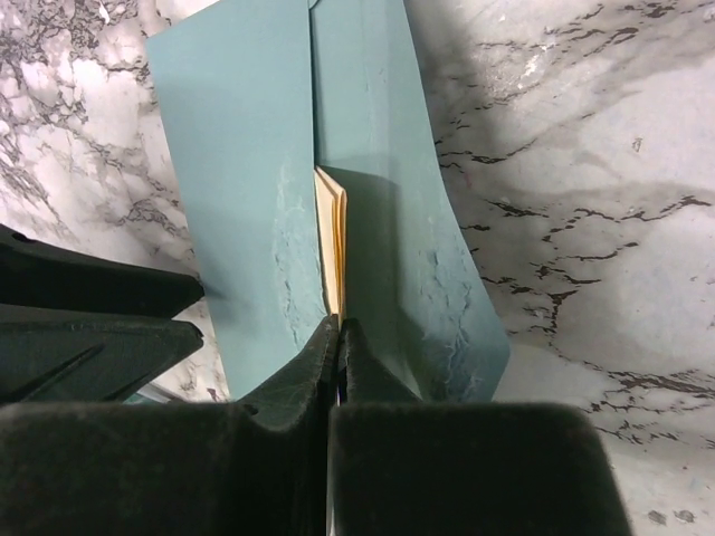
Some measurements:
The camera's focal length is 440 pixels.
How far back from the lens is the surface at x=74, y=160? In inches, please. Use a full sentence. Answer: Along the camera's viewing axis, the surface at x=74, y=160 is 10.0 inches out.
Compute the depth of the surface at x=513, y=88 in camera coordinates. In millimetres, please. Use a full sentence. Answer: From the lens, the surface at x=513, y=88 is about 115 millimetres away.
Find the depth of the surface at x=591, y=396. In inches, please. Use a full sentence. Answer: The z-distance from the camera to the surface at x=591, y=396 is 5.1 inches.
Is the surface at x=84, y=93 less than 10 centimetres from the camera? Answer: no
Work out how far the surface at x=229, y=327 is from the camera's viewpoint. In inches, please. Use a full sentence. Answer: In camera coordinates, the surface at x=229, y=327 has a depth of 8.5 inches.
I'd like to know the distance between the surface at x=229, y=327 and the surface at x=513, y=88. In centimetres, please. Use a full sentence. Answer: Taking depth into account, the surface at x=229, y=327 and the surface at x=513, y=88 are 16.4 centimetres apart.
